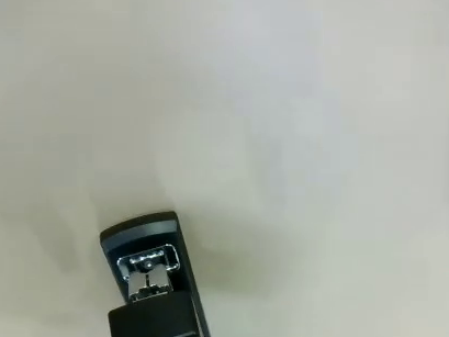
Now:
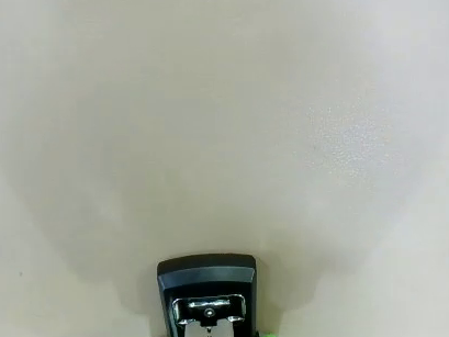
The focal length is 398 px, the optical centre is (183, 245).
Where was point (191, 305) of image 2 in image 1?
[133, 261]
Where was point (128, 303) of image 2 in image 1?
[88, 280]
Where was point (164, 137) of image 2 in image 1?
[76, 136]
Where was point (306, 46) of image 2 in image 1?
[163, 37]
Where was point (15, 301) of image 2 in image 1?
out of view
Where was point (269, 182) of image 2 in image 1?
[166, 148]
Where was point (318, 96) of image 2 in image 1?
[183, 70]
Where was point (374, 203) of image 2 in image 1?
[258, 141]
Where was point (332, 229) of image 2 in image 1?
[230, 172]
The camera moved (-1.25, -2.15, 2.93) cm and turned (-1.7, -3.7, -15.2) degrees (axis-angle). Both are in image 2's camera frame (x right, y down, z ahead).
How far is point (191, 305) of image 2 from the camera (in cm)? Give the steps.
In image 1: (133, 261)
Lens distortion: small
With the camera's turn undone = (133, 261) rotated by (1.7, 3.7, 15.2) degrees = (158, 239)
Parallax in y = 239 - 305 = -66 px
Pixels from centre = 239 - 245 = -6 px
Depth = (focal length · move down - pixels from centre · move ahead) / parallax = (398 · (-2.15) - (-6) · 2.93) / (-66) = (-855.7 - (-17.58)) / (-66) = -838.12 / (-66) = 12.7 cm
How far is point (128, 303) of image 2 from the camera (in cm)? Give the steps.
In image 1: (88, 280)
Lens distortion: small
With the camera's turn undone = (88, 280) rotated by (1.7, 3.7, 15.2) degrees = (110, 246)
Parallax in y = 246 - 303 = -57 px
Pixels from centre = 246 - 245 = 1 px
Depth = (focal length · move down - pixels from centre · move ahead) / parallax = (398 · (-2.15) - 1 · 2.93) / (-57) = (-855.7 - 2.93) / (-57) = -858.63 / (-57) = 15.1 cm
